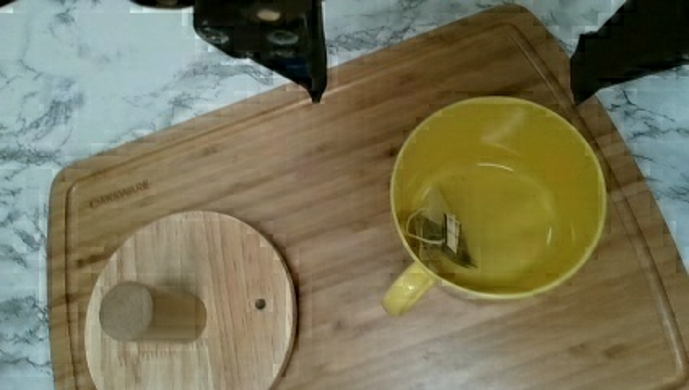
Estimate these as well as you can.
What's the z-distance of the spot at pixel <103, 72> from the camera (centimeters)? 45.0 centimeters
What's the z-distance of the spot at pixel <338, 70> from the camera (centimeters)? 39.2 centimeters
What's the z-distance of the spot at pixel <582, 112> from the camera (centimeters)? 34.7 centimeters
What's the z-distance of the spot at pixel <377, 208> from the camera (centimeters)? 35.1 centimeters
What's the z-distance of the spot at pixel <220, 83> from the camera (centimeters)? 42.5 centimeters
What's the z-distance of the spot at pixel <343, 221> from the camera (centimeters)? 35.2 centimeters
